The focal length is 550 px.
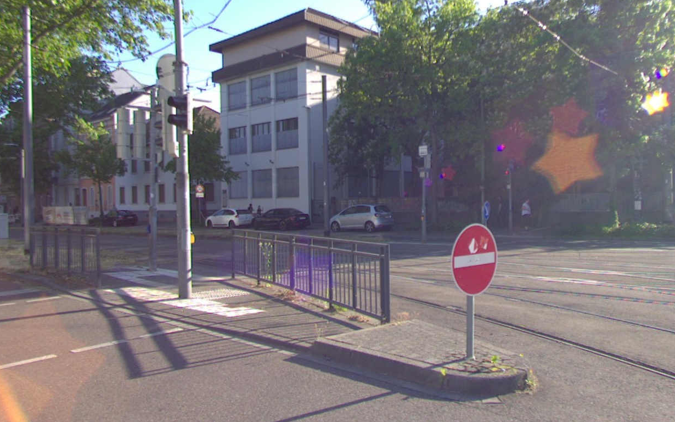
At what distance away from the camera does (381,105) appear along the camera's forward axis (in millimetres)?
27068

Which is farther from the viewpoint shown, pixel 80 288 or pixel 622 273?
pixel 622 273

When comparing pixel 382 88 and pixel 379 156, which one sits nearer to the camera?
pixel 382 88

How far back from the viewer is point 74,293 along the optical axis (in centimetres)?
954

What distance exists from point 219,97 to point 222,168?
7.46m

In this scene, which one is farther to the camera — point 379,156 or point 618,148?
point 379,156

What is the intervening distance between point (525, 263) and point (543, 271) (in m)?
1.52

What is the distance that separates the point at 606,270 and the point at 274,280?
6.95 metres

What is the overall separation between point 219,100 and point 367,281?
41.2 m

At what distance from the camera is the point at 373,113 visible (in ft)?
86.9

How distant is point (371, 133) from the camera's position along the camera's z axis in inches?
1516

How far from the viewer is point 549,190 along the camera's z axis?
28585 millimetres

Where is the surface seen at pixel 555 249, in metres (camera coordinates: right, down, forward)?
(6.68, 1.16, 16.37)

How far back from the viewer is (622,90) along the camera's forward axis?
21489 millimetres

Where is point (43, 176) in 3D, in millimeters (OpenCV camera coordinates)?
(-35593, -4028, 68894)

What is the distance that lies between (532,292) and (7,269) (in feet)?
37.7

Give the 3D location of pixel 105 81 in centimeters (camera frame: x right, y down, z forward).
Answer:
(-1714, -933, 4153)

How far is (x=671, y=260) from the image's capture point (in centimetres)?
1267

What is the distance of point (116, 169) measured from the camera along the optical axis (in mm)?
57241

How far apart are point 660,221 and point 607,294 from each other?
21.1 m

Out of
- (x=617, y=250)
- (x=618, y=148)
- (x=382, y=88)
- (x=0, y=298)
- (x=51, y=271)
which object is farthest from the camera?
(x=382, y=88)

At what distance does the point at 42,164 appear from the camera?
229 feet

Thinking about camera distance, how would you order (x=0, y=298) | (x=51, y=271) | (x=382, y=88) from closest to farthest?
(x=0, y=298) < (x=51, y=271) < (x=382, y=88)
